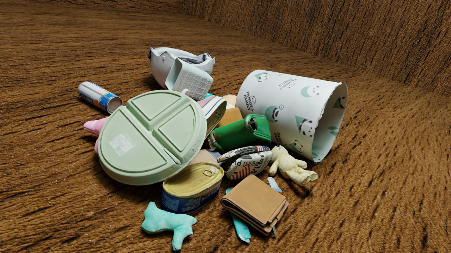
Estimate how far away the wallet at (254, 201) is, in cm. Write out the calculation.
Edge pixels: (233, 188), (279, 220)
Real span: about 11.0 cm
Span in the image = sqrt((279 - 233)^2 + (220 - 188)^2) = 56 px
Focal length: about 320 px
Depth = focal length * real span / span in the image = 320 * 11.0 / 56 = 62.9 cm
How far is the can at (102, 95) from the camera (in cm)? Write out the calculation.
Edge pixels: (79, 85), (118, 107)
Real span: about 12.6 cm
Span in the image = sqrt((118 - 79)^2 + (107 - 85)^2) = 45 px
Depth = focal length * real span / span in the image = 320 * 12.6 / 45 = 89.6 cm
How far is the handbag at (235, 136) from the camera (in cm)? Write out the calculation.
Edge pixels: (207, 138), (269, 127)
Real span: about 14.9 cm
Span in the image = sqrt((269 - 207)^2 + (138 - 127)^2) = 63 px
Depth = focal length * real span / span in the image = 320 * 14.9 / 63 = 75.7 cm
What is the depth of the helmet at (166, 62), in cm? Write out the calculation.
Edge pixels: (148, 57), (215, 59)
Real span: about 24.1 cm
Span in the image = sqrt((215 - 148)^2 + (59 - 57)^2) = 67 px
Depth = focal length * real span / span in the image = 320 * 24.1 / 67 = 115.1 cm
